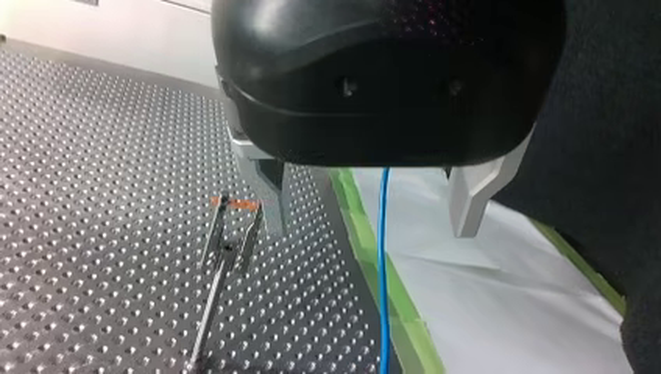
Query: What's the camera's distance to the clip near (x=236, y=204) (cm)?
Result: 30.6
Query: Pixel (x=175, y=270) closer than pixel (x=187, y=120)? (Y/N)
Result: Y
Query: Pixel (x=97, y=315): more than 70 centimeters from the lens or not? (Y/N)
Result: N
